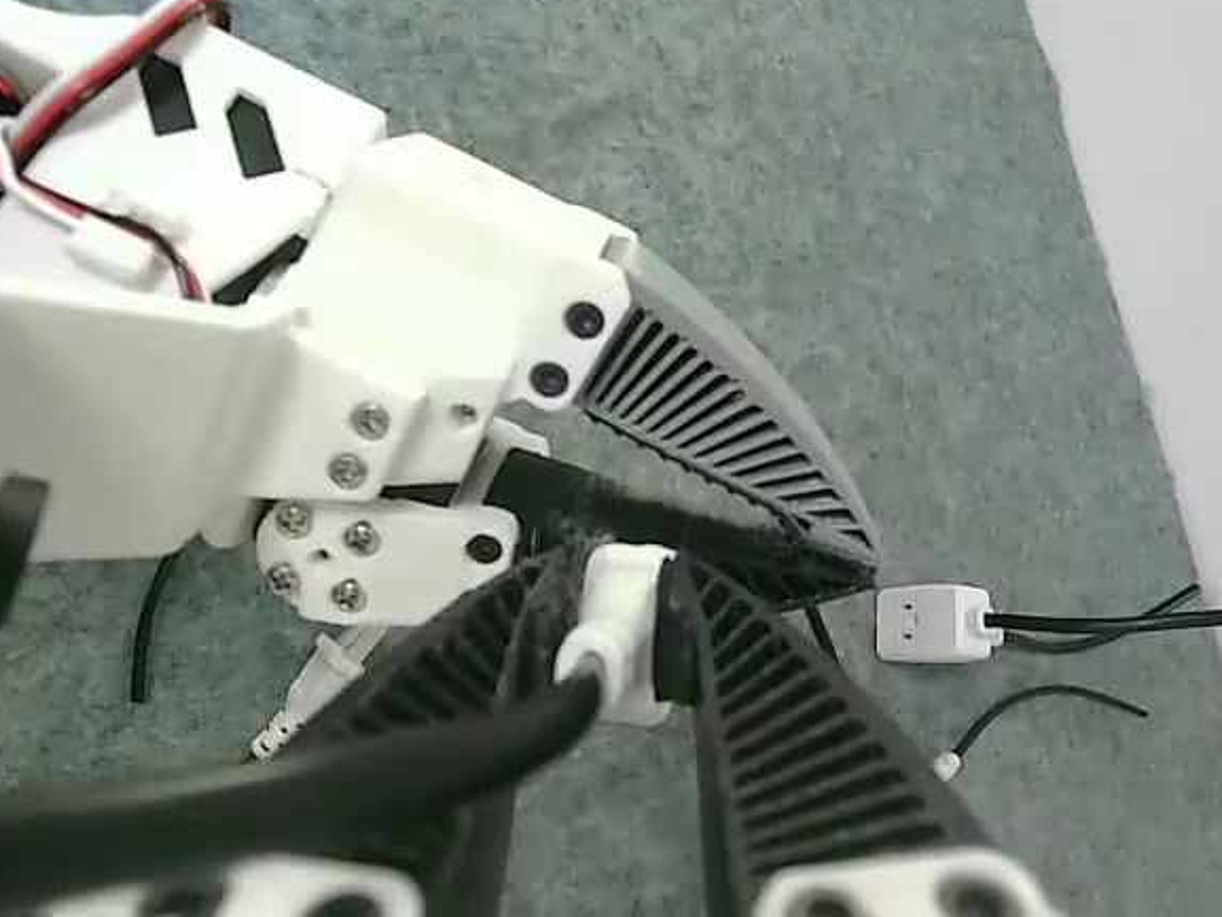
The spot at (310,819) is 10.2 inches above the floor.
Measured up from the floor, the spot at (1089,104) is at 0.7 inches.
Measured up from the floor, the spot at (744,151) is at 0.0 inches.
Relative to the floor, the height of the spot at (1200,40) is 3.2 inches.
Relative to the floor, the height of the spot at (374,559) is 7.2 inches.
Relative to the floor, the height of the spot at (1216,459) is 0.9 inches.
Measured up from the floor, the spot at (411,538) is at 7.3 inches.
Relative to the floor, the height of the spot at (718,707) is 9.7 inches.
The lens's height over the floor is 13.2 inches.
